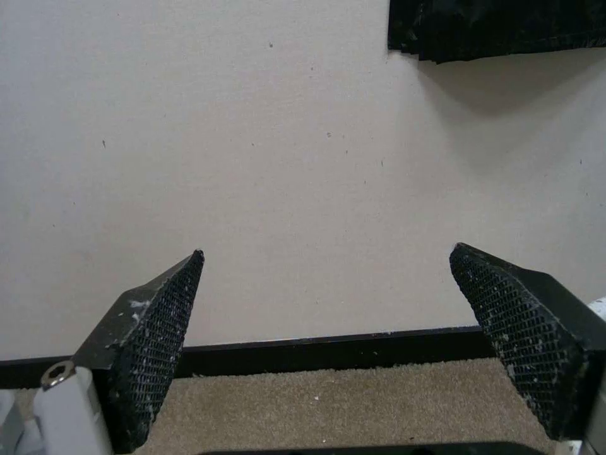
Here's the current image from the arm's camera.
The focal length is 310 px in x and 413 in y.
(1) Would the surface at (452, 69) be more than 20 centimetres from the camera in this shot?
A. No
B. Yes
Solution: B.
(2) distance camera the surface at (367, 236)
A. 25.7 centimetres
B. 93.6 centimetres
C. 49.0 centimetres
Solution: C.
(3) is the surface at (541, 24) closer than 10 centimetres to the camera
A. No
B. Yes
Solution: A.
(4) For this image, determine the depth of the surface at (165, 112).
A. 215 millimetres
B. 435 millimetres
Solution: B.
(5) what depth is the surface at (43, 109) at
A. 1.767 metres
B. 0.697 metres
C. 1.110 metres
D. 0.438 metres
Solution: D.
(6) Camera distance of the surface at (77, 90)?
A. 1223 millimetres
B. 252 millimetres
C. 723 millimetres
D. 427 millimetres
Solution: D.
